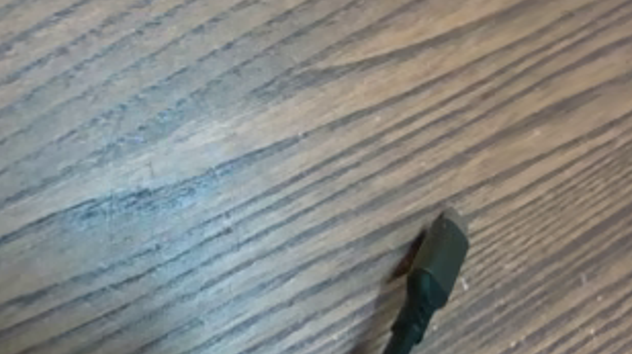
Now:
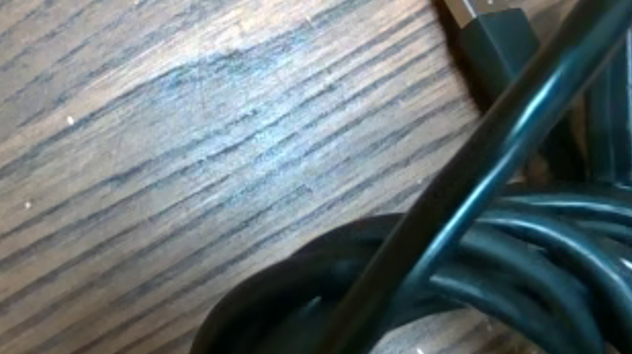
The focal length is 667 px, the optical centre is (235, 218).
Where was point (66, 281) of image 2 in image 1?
out of view
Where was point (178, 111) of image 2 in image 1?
[87, 241]
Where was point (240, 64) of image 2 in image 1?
[148, 202]
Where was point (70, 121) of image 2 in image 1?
out of view
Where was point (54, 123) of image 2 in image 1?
out of view
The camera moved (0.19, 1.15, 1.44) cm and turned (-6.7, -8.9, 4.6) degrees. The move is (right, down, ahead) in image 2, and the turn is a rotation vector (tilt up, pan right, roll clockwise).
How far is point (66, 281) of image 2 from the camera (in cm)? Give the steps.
Same point in image 1: out of view, so can't triangulate
Depth by eye ≈ 13.7 cm
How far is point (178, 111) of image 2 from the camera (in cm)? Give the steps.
Same point in image 1: (87, 241)
Lens distortion: small
With the camera's turn undone = (87, 241) rotated by (6.7, 8.9, -4.6) degrees = (192, 171)
Parallax in y = 171 - 111 = 60 px
Pixels from centre = 171 - 218 = -47 px
Depth = (focal length · move down - pixels from centre · move ahead) / parallax = (667 · 1.15 - (-47) · 1.44) / 60 = (767.05 - (-67.68)) / 60 = 834.73 / 60 = 13.9 cm
